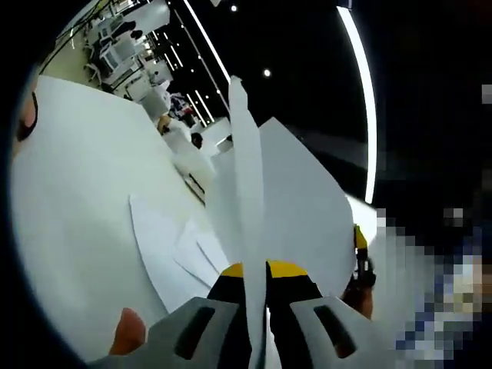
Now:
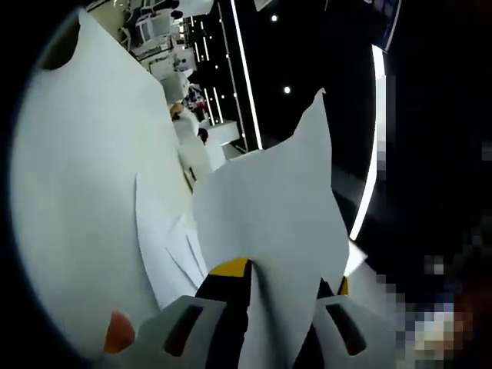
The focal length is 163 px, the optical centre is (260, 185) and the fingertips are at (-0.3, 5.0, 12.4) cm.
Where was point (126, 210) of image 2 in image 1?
[125, 231]
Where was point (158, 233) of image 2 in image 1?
[163, 246]
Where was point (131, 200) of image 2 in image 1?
[129, 221]
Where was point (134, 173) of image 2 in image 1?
[127, 195]
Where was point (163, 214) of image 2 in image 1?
[167, 226]
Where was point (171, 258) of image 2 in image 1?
[182, 268]
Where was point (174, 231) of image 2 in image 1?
[182, 239]
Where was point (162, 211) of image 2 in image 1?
[165, 224]
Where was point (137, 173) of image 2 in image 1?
[131, 194]
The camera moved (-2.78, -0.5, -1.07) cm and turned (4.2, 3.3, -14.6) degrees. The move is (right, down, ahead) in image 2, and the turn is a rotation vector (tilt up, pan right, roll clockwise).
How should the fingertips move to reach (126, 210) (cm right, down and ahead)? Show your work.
In image 1: (125, 231)
Lens distortion: too large to triangulate
Estimated depth ~ 13.5 cm
Right of the camera ~ -15.0 cm
Down from the camera ~ 2.8 cm
Offset = (right, down, depth) - fingertips = (-15.0, 2.8, 13.5) - (-0.3, 5.0, 12.4) = (-14.7, -2.2, 1.1) cm
Between the fingers? no
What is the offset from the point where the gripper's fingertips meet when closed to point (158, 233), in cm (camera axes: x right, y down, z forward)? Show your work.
In image 1: (163, 246)
Lens distortion: too large to triangulate
Estimated depth ~ 20.1 cm
Right of the camera ~ -15.2 cm
Down from the camera ~ 7.1 cm
Offset = (right, down, depth) - fingertips = (-15.2, 7.1, 20.1) - (-0.3, 5.0, 12.4) = (-14.9, 2.1, 7.7) cm
Between the fingers? no
